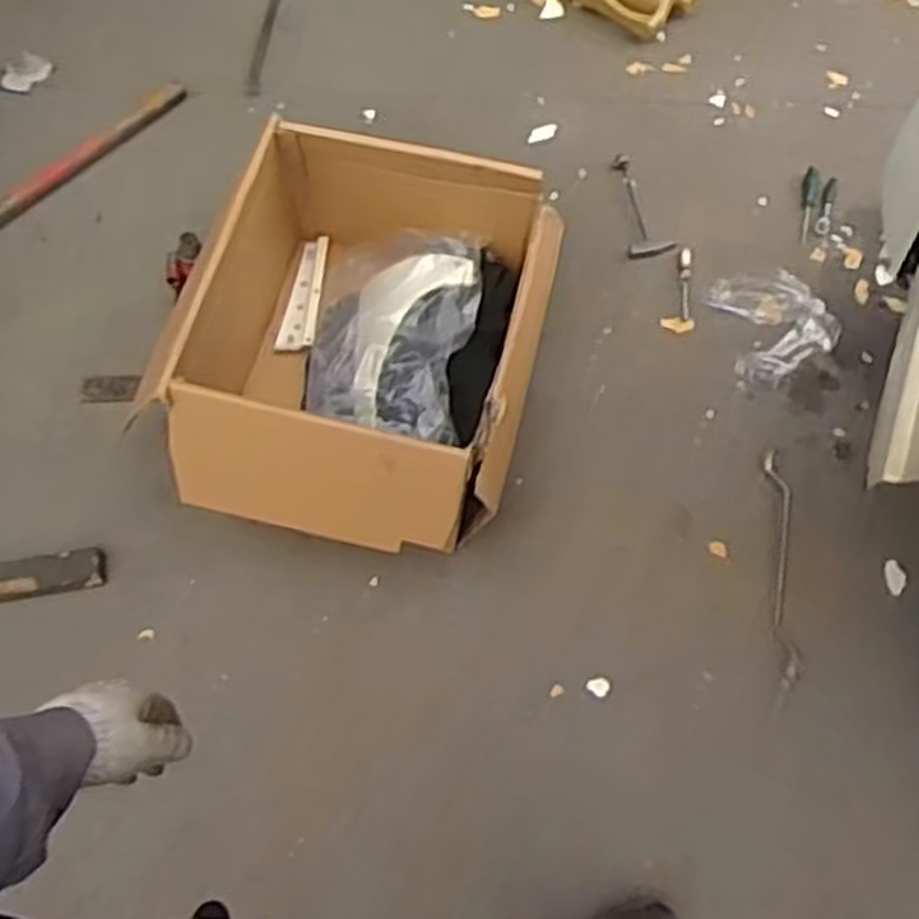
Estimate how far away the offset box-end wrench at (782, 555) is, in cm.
162.1
